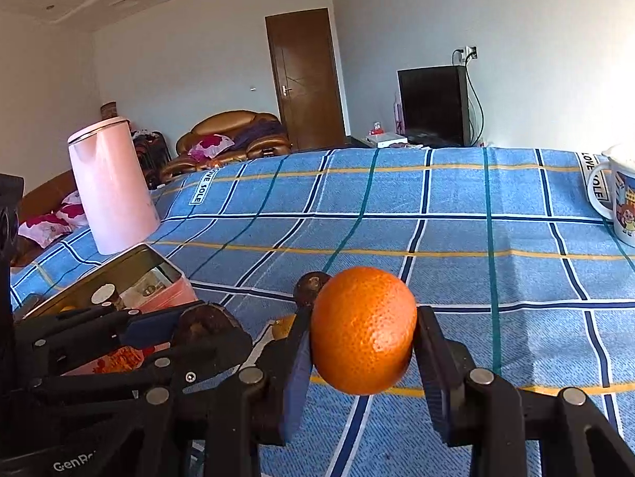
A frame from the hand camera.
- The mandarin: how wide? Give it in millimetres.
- 34mm.
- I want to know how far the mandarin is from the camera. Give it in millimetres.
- 95mm.
